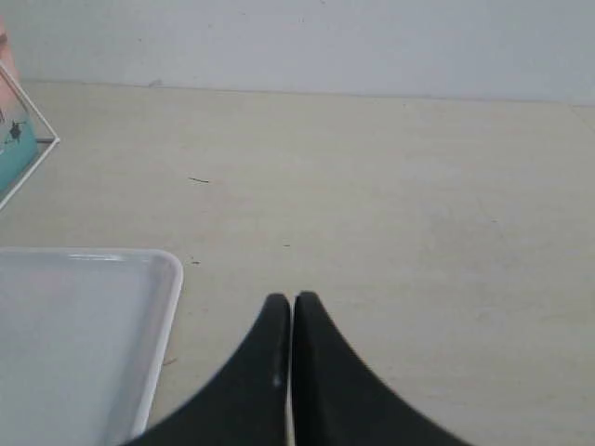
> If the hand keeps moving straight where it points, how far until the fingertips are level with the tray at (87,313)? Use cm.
18.3
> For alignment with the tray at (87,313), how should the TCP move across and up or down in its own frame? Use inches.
left 5.8; down 4.6
